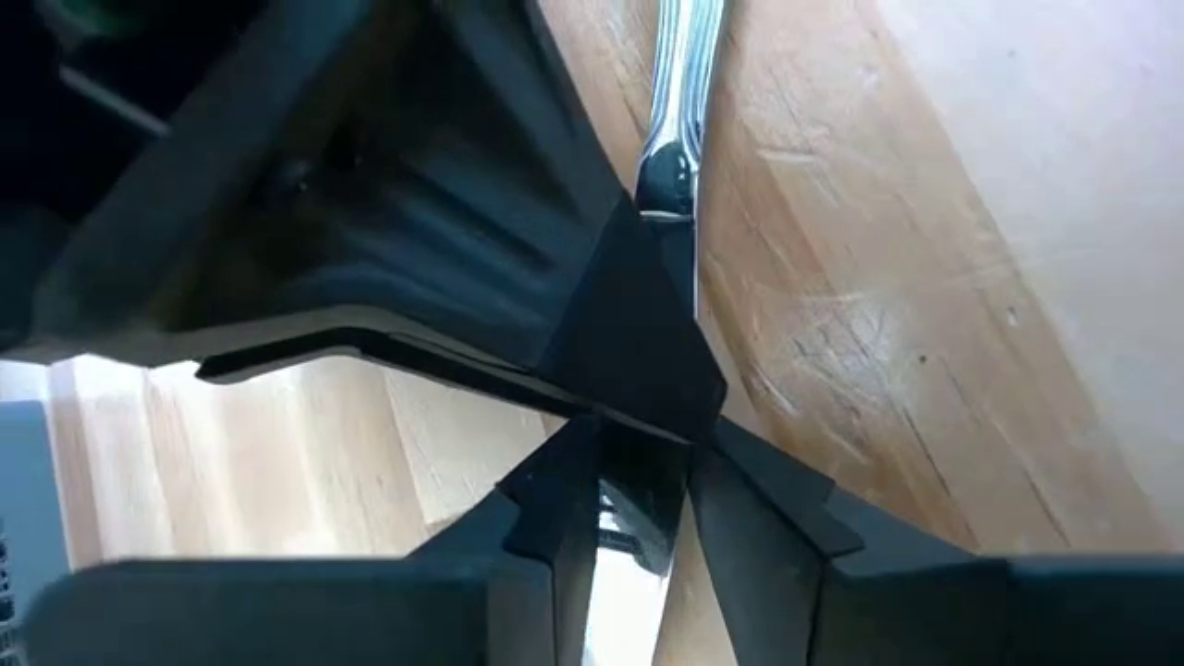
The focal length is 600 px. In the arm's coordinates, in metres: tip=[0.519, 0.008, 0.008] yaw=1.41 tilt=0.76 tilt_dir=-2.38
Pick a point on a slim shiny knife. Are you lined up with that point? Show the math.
Slim shiny knife: at (642, 487)
Where the gripper would land if lowered straight down: (652, 443)
Error right in the image ≈ 0.003 m
Error up in the image ≈ -0.007 m
Image right, in the arm's axes = (cos(yaw), sin(yaw)) = (cos(1.41), sin(1.41)) = (0.160, 0.987)
Image up, in the arm's axes = (-sin(yaw), cos(yaw)) = (-0.987, 0.160)
Move = error right × image right + error up × image up = 0.003 × (0.160, 0.987) + (-0.007) × (-0.987, 0.160) = (0.007, 0.002) m
Goal = tip + move = (0.519, 0.008) + (0.007, 0.002) = (0.526, 0.010) m
Length of the move = √(0.007² + 0.002²) = 0.007 m
Lined up (within 0.02 m)? 0.007 < 0.02, so yes
